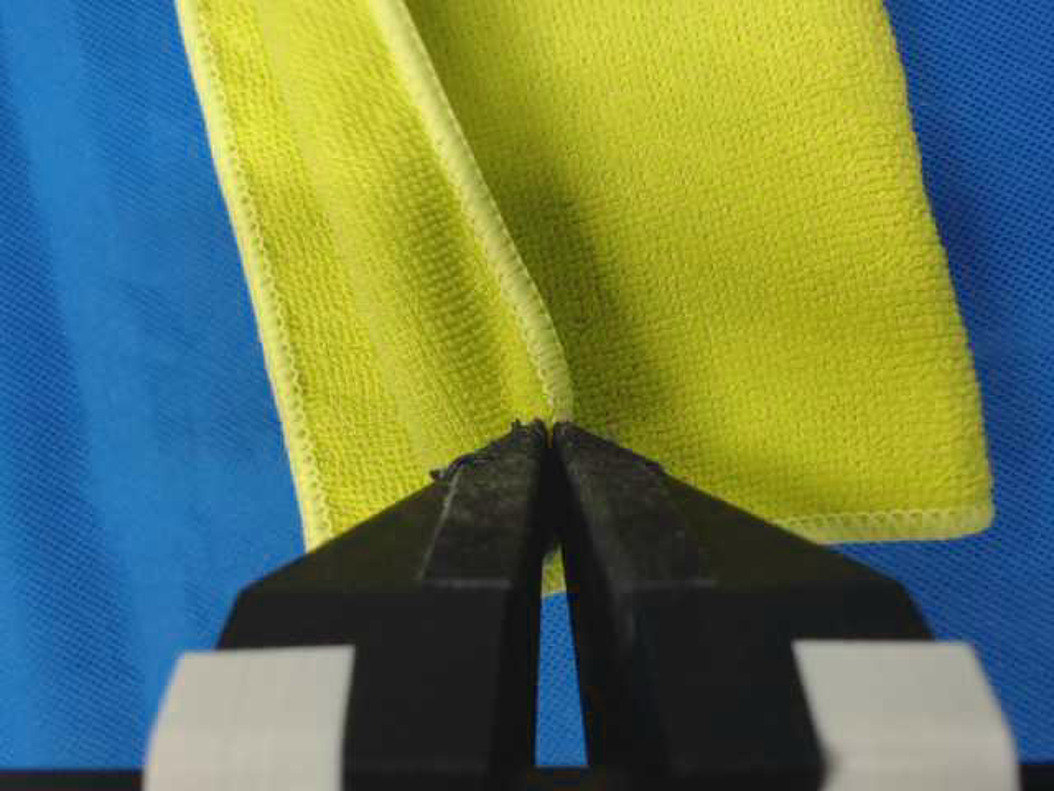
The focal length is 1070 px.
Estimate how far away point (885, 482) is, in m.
0.181
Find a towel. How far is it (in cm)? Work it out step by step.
Position in the image: (634, 218)
Endpoints: (246, 273), (946, 266)
Apparent size = √((946 - 246)² + (273 - 266)²) = 700 px
Actual size ≈ 12.2 cm
Depth = focal length · actual size / apparent size = 1070 · 12.2 / 700 = 18.6 cm
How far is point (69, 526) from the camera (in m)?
0.222
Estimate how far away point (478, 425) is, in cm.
17.8
